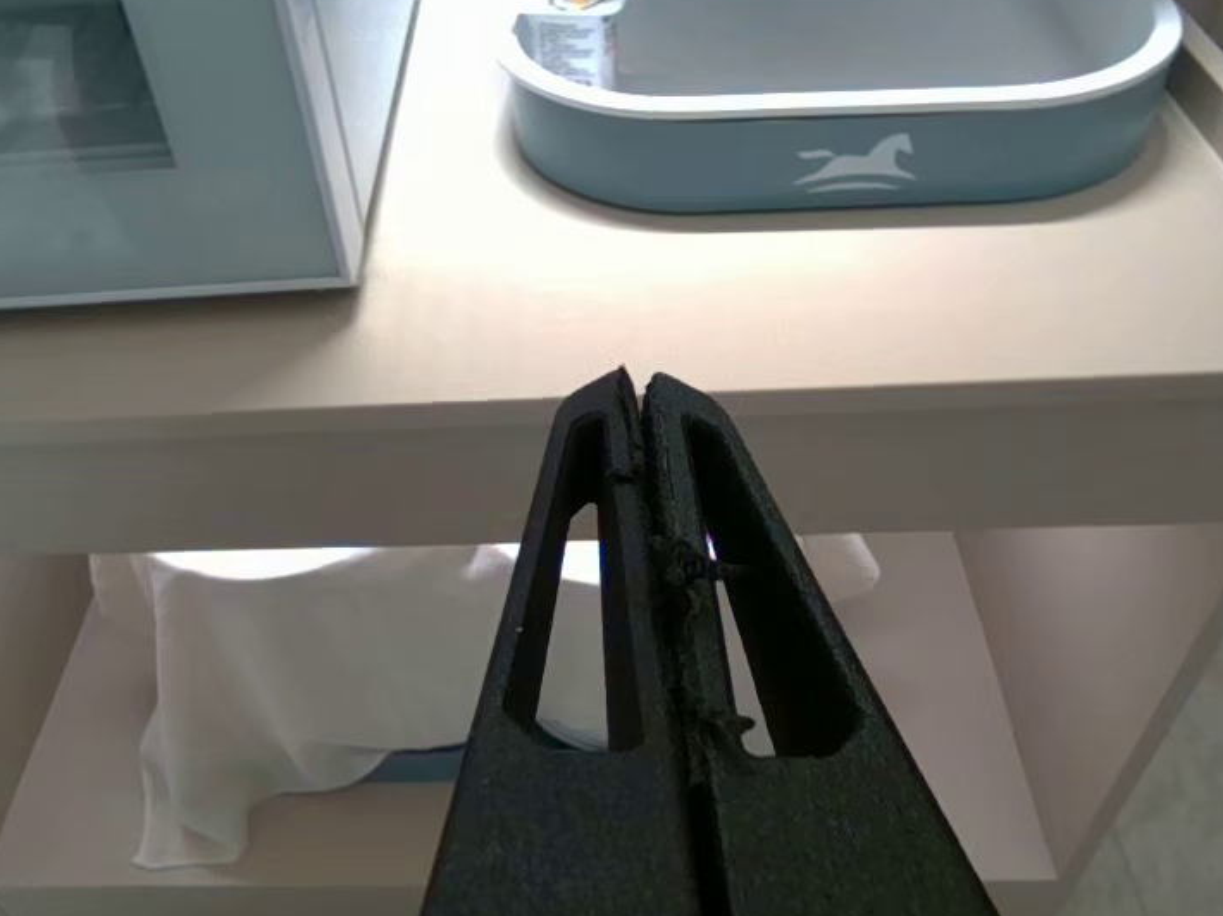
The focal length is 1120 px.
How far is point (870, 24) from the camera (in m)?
0.705
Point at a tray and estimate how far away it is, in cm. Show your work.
Location: (838, 128)
Edge pixels: (493, 42), (1178, 16)
Size in the image = √((1178 − 493)² + (42 − 16)²) = 685 px
Real size ≈ 34.9 cm
Distance from the camera = focal length × real size / size in the image = 1120 × 34.9 / 685 = 57.1 cm
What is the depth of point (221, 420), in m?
0.492
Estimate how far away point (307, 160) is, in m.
0.479
